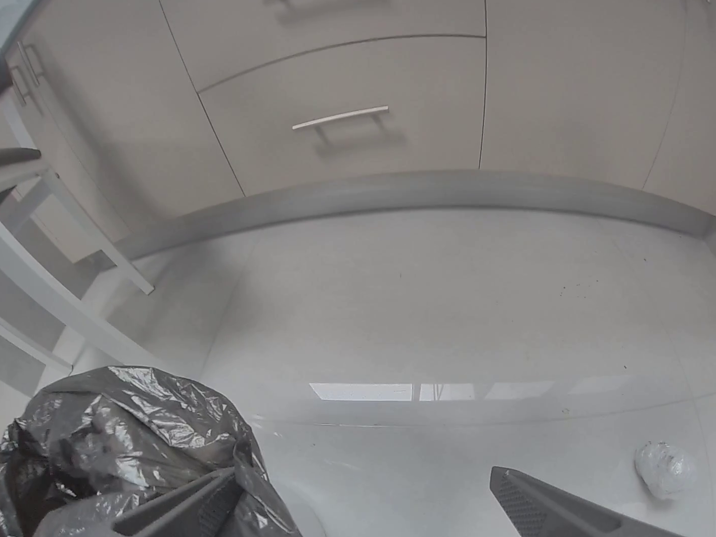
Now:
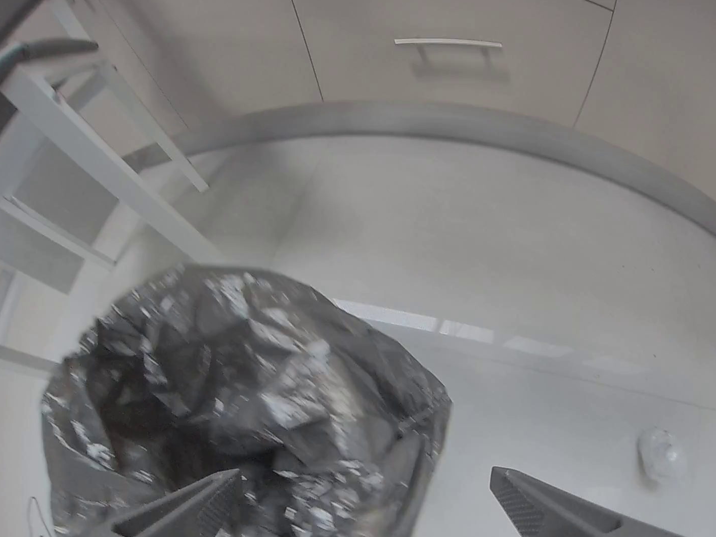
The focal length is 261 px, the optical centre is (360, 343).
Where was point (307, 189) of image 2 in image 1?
[240, 282]
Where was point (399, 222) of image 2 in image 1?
[326, 300]
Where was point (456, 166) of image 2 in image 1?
[378, 235]
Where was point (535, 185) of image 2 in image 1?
[456, 234]
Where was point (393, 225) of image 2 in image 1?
[321, 304]
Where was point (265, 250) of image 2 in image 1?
[202, 347]
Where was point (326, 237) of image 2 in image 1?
[258, 327]
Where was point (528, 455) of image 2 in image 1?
hidden
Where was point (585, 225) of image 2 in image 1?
[514, 258]
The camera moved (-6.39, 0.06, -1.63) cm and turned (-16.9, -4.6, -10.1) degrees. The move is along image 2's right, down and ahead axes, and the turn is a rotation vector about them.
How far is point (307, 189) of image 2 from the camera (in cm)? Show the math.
In image 1: (240, 282)
Lens distortion: too large to triangulate
Estimated depth ≈ 46.5 cm
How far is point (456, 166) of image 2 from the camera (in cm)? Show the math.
In image 1: (378, 235)
Lens distortion: too large to triangulate
Estimated depth ≈ 42.8 cm
